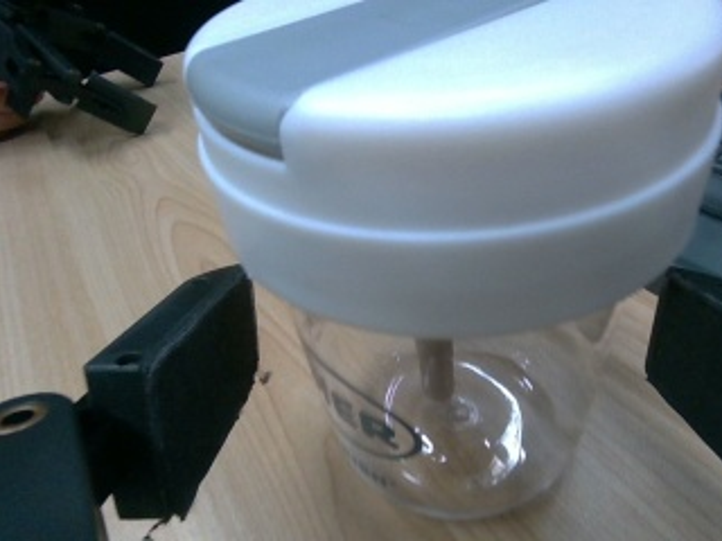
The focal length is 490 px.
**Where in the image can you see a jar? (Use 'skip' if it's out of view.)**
(x=456, y=226)

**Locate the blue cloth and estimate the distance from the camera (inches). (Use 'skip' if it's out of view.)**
skip

